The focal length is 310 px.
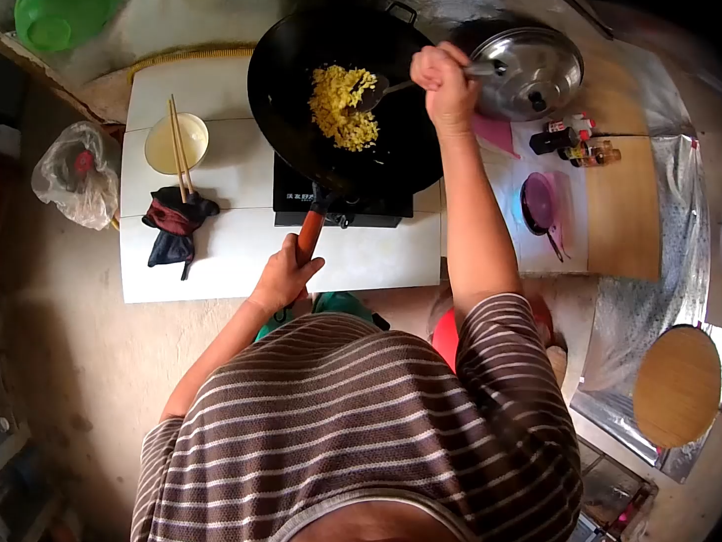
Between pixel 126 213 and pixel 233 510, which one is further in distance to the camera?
pixel 126 213

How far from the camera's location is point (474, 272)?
35.2 cm

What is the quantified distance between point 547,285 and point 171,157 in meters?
1.647

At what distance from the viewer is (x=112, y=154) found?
560mm

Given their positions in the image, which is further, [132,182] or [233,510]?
[132,182]

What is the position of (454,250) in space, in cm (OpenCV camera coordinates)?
(11.7, -2.5, 36.7)

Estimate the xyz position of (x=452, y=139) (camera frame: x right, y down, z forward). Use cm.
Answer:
(11.0, -15.1, 32.2)

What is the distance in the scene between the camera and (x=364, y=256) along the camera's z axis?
742mm

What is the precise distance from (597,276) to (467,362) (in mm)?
1284

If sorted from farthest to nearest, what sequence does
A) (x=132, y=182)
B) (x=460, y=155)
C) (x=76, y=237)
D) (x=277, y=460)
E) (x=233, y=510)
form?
(x=76, y=237), (x=132, y=182), (x=460, y=155), (x=277, y=460), (x=233, y=510)

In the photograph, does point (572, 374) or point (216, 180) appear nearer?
point (216, 180)

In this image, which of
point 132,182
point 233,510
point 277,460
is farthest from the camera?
point 132,182

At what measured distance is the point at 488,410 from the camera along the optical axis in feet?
0.716

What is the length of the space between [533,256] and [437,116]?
0.743 metres

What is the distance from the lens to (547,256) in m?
0.902

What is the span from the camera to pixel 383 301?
1.619 metres

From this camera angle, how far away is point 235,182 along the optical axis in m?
0.626

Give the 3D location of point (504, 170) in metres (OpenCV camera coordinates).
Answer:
(0.441, -0.302, 0.817)

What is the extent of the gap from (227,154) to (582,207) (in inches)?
50.84

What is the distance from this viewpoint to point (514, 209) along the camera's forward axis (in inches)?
33.00

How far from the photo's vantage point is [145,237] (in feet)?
1.786

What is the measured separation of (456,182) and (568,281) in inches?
51.59

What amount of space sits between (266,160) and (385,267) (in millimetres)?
384
